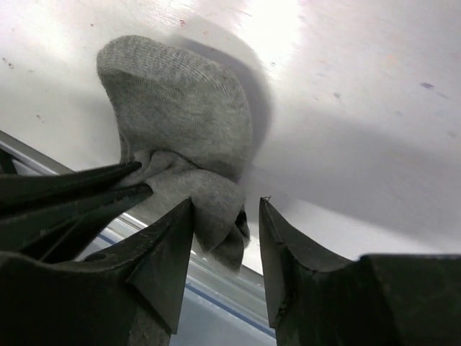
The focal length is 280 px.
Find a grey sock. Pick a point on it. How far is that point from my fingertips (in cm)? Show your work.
Where the fingertips would meet: at (226, 206), depth ≈ 14.9 cm
Grey sock: at (180, 104), depth ≈ 13.7 cm
Forward = object depth - fingertip depth = 13.7 - 14.9 = -1.2 cm
Right of the fingertips ≈ -2.2 cm
Down from the fingertips ≈ -5.1 cm
Distance = sqrt(forward^2 + right^2 + down^2) = sqrt((-1.2)^2 + (-2.2)^2 + (-5.1)^2) = 5.7 cm
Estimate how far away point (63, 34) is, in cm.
15.6
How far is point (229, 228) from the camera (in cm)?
14.1
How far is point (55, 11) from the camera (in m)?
0.149
